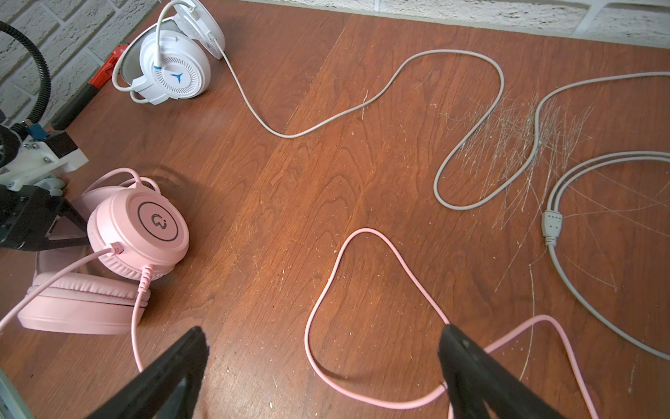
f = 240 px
(1) In a NumPy image array indexed as img[row, col] with row 0 at the top, is the row index of the pink headset at 136,229 smaller than that of the white headphones at 161,64?
Solution: No.
(2) To centre the pink headset at 136,229 in a zoomed-in view, which direction should the view window pan, left or right?
Solution: Left.
(3) On a round trip from its current spot to the pink headset at 136,229 and back, does the gripper's return leg head left in the camera view?
Solution: No.
(4) Suppose scene points in front of the lens get negative z values. Which object's z is the maximum of the two, the pink headset at 136,229 or the white headphones at 161,64?
Solution: The pink headset.
